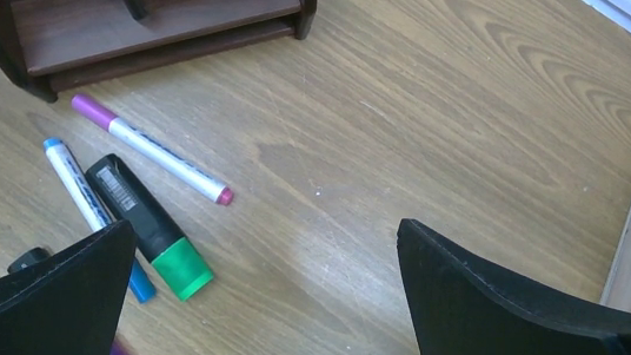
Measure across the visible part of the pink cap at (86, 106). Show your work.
Physical size ~ 3.0 cm
Opposite edges: (73, 97), (110, 122)
Apparent size = sqrt((110 - 73)**2 + (122 - 97)**2) = 45 px
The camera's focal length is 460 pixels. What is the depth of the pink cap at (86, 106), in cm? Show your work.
Distance = focal length * physical size / apparent size = 460 * 3.0 / 45 = 30.7 cm
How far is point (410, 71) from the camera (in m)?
0.335
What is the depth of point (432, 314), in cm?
11.4
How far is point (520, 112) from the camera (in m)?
0.337
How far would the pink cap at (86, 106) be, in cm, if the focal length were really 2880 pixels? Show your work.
Distance = focal length * physical size / apparent size = 2880 * 3.0 / 45 = 192.0 cm
